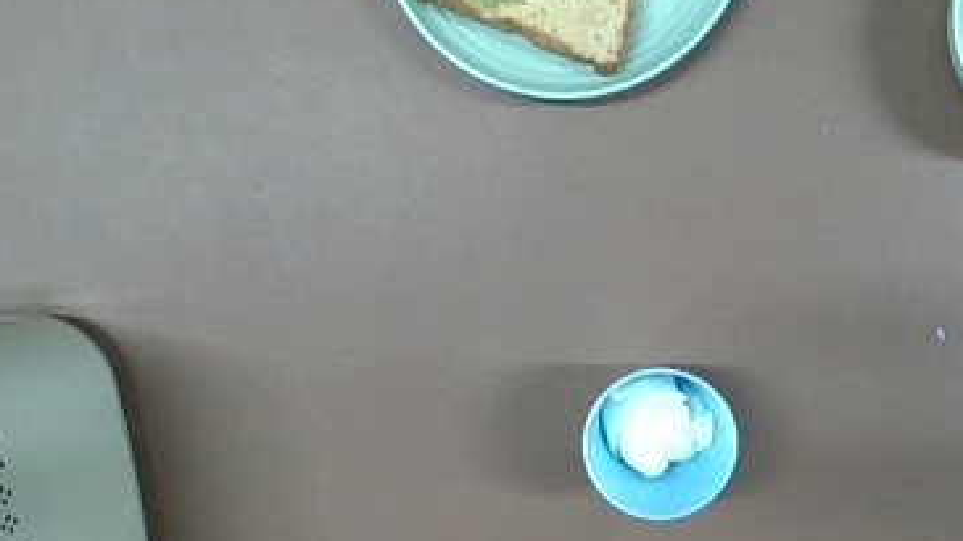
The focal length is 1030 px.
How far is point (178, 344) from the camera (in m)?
0.590
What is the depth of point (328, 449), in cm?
59.9
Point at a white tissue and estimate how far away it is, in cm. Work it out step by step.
Position in the image: (655, 420)
Edge pixels: (633, 382), (677, 463)
Size in the image = √((677 - 633)² + (463 - 382)²) = 92 px
Real size ≈ 5.0 cm
Distance = focal length · real size / size in the image = 1030 · 5.0 / 92 = 56.0 cm
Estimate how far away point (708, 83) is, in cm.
56.3
